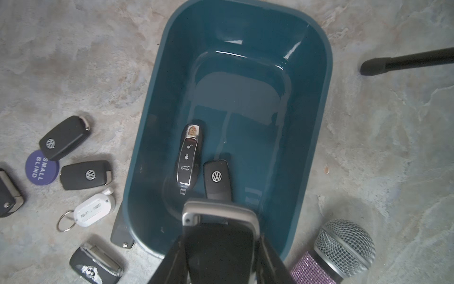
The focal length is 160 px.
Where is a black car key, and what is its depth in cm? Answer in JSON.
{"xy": [68, 134], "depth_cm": 22.0}
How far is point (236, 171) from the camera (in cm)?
21.7
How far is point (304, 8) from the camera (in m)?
0.223
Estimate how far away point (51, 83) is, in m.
0.243
